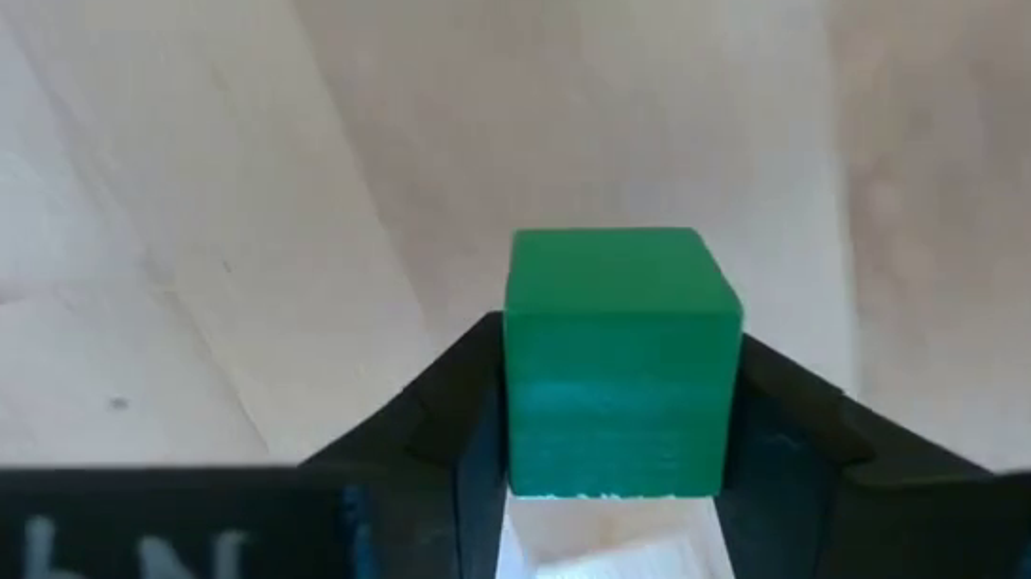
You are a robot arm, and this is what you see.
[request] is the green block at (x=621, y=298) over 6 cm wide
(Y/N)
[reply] N
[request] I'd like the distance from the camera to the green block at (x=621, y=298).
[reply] 78 mm
